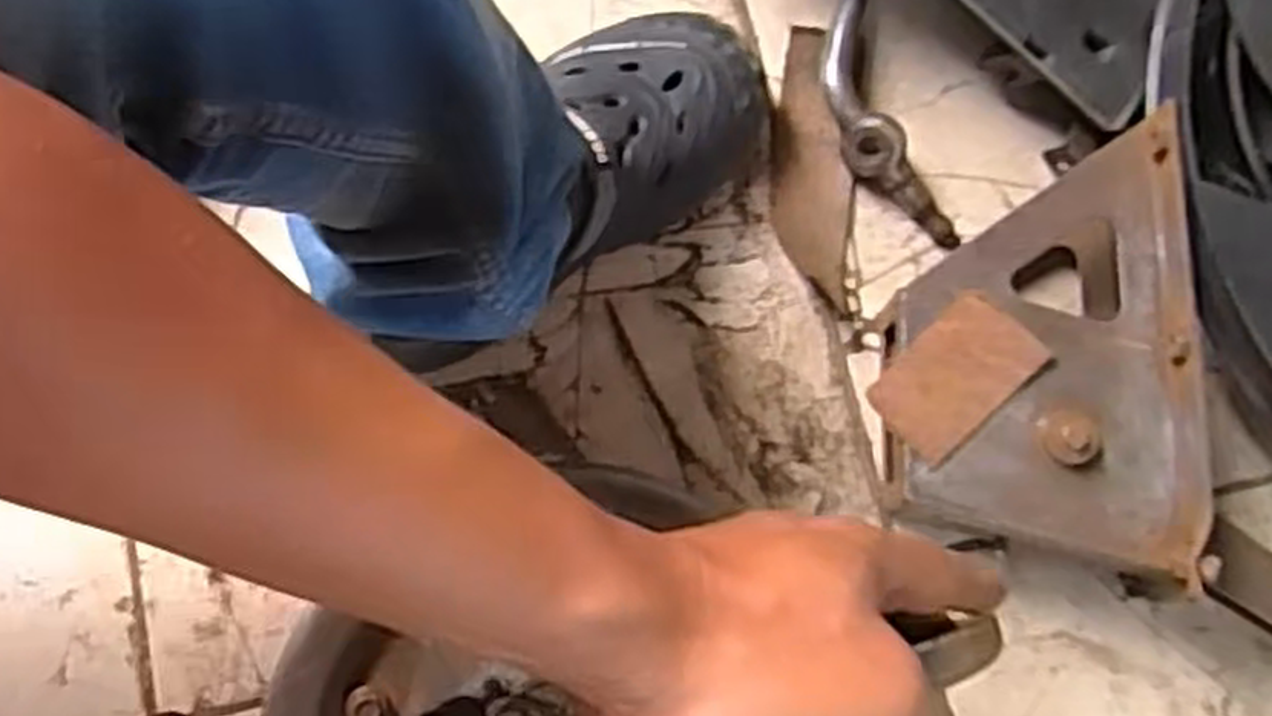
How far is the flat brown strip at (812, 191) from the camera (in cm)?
68.3
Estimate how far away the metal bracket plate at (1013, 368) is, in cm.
59.8
